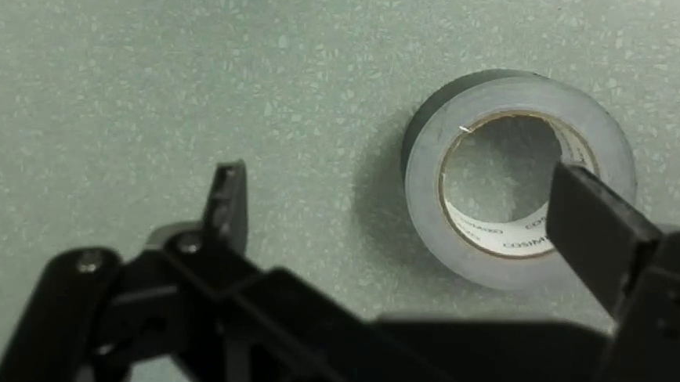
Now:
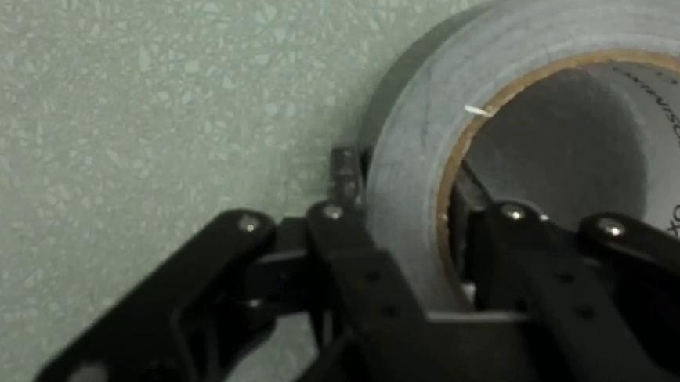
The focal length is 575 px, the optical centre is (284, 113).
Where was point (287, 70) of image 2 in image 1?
[355, 128]
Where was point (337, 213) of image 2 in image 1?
on the gripper
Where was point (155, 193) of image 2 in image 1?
[260, 188]
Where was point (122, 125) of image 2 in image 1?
[247, 144]
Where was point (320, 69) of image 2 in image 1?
[375, 131]
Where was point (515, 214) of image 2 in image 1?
on the gripper
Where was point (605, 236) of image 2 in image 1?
on the gripper
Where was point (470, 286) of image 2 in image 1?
moved
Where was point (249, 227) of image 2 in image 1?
on the gripper
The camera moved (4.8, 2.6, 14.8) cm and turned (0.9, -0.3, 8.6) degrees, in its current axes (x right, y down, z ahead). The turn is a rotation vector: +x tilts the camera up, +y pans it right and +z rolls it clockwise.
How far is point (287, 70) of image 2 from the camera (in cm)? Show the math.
Match in image 1: (355, 128)
Lens distortion: small
Corrected for the turn = (355, 128) rotated by (-0.9, 0.3, -8.6) degrees = (360, 126)
Parallax in x = 360 - 287 = 73 px
Pixels from centre = 360 - 284 = 76 px
Depth = (focal length · move right - pixels from centre · move ahead) / parallax = (575 · 4.8 - 76 · 14.8) / 73 = (2760 - 1124.8) / 73 = 1635.2 / 73 = 22.4 cm
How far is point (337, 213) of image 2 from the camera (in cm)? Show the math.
Match in image 1: it moves with the camera, so can't triangulate
Depth by eye ≈ 12.6 cm
